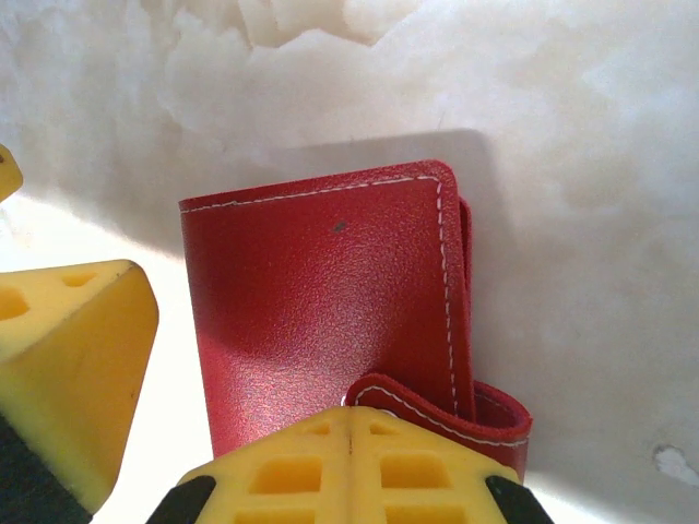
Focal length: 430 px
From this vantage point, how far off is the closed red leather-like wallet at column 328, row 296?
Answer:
Around 0.093 metres.
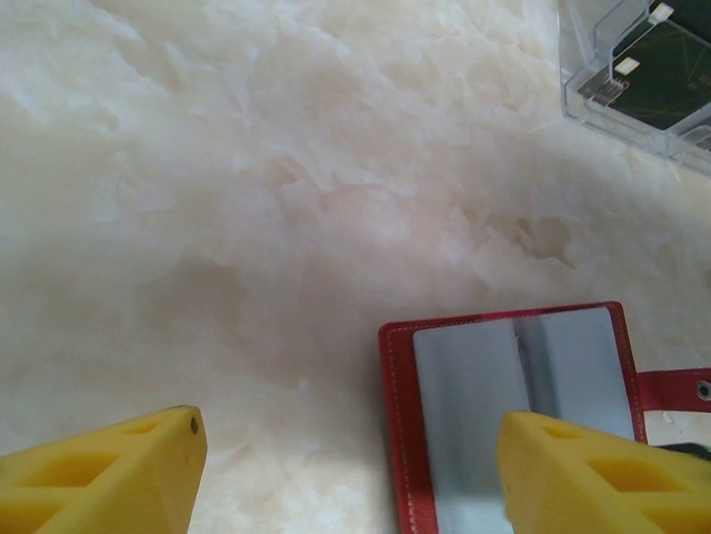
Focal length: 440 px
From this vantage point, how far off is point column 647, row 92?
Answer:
Around 0.268 metres.
